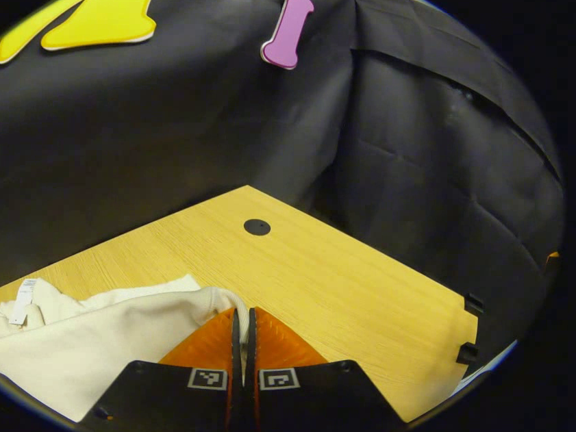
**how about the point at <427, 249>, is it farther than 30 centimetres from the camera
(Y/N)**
Y.

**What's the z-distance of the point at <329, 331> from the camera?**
22.4 centimetres.

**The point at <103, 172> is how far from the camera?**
19.9 centimetres.

